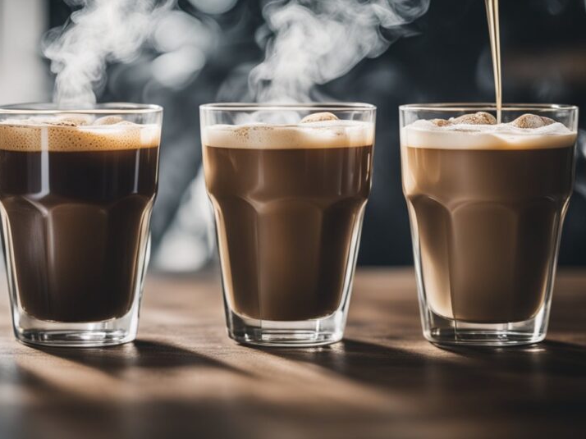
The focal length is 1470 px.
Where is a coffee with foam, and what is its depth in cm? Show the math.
Pixel: (486, 212)
Opposite edges: (484, 323), (489, 115)
Apparent span = √((489 − 484)² + (323 − 115)²) = 208 px
True span ≈ 9.5 cm
Distance from the camera = focal length × true span ÷ apparent span = 1470 × 9.5 ÷ 208 = 67.1 cm
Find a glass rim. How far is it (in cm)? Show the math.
Pixel: (487, 107)
Opposite edges: (400, 106), (576, 107)
Apparent span = √((576 − 400)² + (107 − 106)²) = 176 px
True span ≈ 8.1 cm
Distance from the camera = focal length × true span ÷ apparent span = 1470 × 8.1 ÷ 176 = 67.7 cm
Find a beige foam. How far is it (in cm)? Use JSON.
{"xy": [69, 136], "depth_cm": 66.6}
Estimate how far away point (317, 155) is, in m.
0.669
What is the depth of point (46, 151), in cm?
66.6
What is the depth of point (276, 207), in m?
0.673
